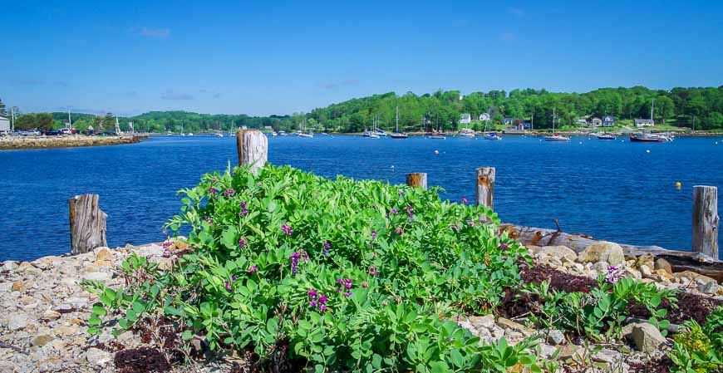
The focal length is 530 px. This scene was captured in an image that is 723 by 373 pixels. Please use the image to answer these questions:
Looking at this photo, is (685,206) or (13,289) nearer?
(13,289)

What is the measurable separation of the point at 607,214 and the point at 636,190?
36.6ft

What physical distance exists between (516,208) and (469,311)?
2092 centimetres

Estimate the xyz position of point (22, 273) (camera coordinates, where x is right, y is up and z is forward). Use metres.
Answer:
(-5.76, -1.48, 8.96)

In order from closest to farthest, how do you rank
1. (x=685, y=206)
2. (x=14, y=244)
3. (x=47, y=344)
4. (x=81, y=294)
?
(x=47, y=344) → (x=81, y=294) → (x=14, y=244) → (x=685, y=206)

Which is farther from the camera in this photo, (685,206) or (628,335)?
(685,206)

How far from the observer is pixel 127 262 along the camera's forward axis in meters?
5.65

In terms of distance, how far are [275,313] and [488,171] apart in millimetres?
8132

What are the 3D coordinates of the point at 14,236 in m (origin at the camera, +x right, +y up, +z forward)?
(-12.87, -1.85, 19.53)

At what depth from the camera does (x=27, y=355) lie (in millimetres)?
5230

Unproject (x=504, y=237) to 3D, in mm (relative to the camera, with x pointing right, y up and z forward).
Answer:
(1676, -596, 6191)

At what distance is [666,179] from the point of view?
1623 inches

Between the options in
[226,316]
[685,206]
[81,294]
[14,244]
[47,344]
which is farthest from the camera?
[685,206]

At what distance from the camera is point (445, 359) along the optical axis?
3.57 metres

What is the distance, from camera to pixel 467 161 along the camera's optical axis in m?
64.5

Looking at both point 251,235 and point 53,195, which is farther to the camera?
point 53,195

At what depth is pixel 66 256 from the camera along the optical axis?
10.6 metres

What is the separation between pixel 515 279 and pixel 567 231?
625 inches

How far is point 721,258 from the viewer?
574 inches

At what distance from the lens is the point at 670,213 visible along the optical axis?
24.2 m

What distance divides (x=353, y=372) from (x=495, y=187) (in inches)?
1258

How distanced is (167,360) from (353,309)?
1.76 metres

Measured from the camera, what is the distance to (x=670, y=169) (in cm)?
5150
